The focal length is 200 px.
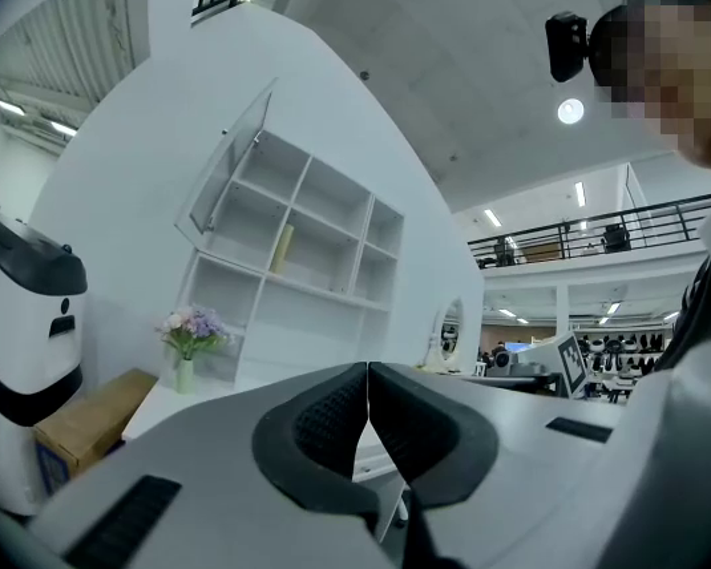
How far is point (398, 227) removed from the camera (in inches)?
50.28

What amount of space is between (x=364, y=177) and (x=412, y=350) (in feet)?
4.711

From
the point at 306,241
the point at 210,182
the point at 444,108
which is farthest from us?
the point at 444,108

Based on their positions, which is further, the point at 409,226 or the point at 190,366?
the point at 409,226

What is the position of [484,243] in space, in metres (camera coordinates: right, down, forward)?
(3.235, -0.980, 4.415)

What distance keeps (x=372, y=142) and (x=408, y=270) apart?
1.156m

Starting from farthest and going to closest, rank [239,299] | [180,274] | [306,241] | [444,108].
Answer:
[444,108] → [306,241] → [239,299] → [180,274]

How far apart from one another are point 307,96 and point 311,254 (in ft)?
4.207

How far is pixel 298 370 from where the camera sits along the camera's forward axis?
1.099 meters

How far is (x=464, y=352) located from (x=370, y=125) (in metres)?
2.561

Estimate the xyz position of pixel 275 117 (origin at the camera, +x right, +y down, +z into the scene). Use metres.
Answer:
(-0.549, -1.099, 1.036)

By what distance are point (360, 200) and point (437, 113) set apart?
13.723 ft

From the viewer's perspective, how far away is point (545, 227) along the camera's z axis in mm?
3181

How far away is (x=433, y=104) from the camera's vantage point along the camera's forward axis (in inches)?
122.58

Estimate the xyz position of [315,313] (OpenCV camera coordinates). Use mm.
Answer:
(-236, 170, 1178)

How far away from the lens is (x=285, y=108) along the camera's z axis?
1072mm

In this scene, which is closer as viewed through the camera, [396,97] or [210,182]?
[210,182]

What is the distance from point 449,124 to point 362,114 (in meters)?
3.530

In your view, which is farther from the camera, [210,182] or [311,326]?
[311,326]

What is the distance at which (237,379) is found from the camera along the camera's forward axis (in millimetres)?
756

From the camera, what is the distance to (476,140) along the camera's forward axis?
3.513 meters

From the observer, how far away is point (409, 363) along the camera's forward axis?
156.9 centimetres

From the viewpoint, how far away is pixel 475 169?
13.838 feet
